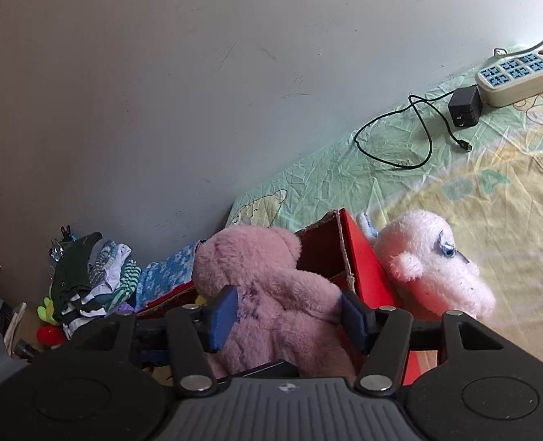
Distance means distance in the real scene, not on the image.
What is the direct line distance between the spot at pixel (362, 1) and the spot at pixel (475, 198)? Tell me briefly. The distance is about 41 centimetres.
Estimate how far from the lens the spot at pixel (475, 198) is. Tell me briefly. 29 centimetres from the camera.
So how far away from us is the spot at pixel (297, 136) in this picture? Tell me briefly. 63 centimetres or so.
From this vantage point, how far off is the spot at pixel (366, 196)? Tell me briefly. 43 centimetres.
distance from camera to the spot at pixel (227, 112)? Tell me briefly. I'd say 61 centimetres.
